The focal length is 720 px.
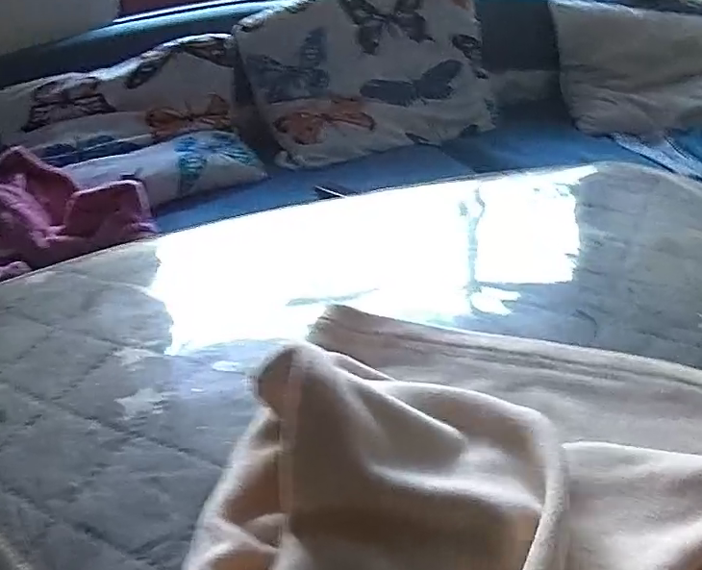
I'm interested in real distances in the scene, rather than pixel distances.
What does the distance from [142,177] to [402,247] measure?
1.098 m

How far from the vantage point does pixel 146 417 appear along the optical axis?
29.6 cm

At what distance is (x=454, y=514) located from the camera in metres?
0.183

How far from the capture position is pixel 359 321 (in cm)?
32.0

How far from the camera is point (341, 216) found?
0.469 metres

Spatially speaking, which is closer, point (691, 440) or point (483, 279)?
point (691, 440)

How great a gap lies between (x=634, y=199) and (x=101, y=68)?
145.0 centimetres

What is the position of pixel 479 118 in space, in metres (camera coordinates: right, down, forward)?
(0.306, -0.430, 1.777)

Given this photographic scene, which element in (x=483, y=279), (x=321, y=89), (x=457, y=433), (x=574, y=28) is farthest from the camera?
(x=574, y=28)

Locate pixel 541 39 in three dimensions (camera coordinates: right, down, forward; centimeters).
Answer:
(49.4, -71.2, 189.9)

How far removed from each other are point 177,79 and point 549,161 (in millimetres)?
864

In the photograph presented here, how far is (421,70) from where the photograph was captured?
1724 mm

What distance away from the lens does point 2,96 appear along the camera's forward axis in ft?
4.847

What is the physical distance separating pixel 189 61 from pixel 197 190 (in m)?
0.351

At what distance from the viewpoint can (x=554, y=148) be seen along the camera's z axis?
5.456 ft

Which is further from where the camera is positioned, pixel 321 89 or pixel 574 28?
pixel 574 28

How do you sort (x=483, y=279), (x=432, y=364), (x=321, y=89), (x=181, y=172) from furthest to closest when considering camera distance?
1. (x=321, y=89)
2. (x=181, y=172)
3. (x=483, y=279)
4. (x=432, y=364)

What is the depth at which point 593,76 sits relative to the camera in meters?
1.879

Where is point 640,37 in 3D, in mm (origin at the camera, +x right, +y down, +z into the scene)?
(778, -754, 1873)

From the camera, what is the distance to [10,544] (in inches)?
9.25

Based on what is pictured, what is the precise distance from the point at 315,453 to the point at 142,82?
152.2 centimetres

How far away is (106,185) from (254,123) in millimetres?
508
